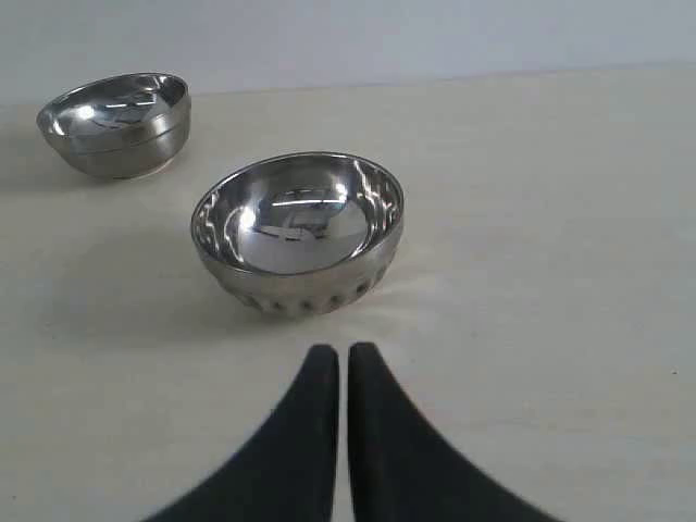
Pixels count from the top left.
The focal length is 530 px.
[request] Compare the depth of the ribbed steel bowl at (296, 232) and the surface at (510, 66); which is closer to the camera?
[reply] The ribbed steel bowl at (296, 232)
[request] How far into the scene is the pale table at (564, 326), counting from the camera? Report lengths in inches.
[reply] Roughly 13.1in
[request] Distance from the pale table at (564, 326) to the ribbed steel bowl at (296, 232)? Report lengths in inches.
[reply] Roughly 7.2in
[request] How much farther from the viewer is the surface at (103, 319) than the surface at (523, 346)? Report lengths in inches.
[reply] Roughly 2.0in
